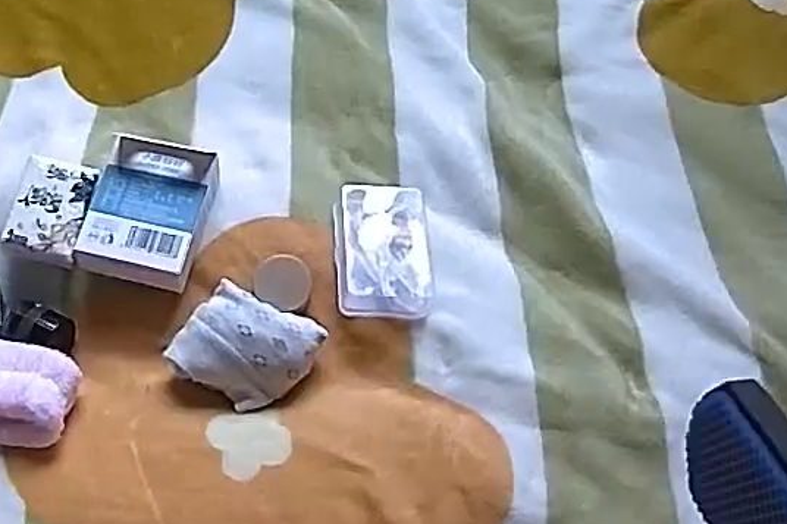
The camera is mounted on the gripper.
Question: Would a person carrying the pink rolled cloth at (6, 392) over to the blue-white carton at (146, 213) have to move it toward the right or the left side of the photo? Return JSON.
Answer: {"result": "right"}

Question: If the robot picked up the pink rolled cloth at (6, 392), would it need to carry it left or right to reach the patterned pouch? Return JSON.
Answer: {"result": "right"}

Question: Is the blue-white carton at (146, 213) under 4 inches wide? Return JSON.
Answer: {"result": true}

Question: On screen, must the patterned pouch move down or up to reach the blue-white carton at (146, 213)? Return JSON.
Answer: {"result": "up"}

